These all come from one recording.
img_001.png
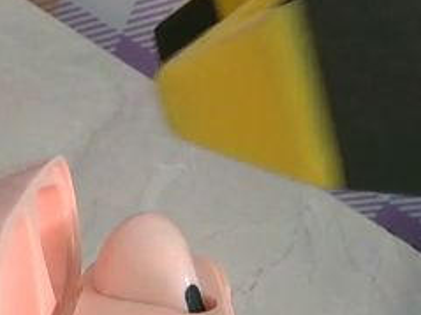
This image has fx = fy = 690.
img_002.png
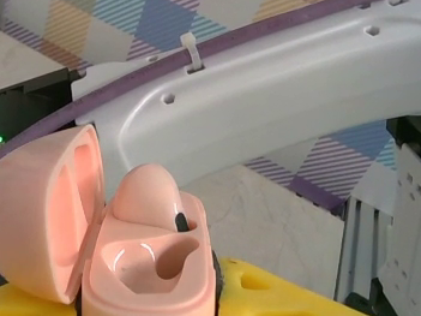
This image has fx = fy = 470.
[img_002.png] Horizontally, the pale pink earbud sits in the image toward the left.
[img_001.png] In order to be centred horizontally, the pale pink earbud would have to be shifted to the right.
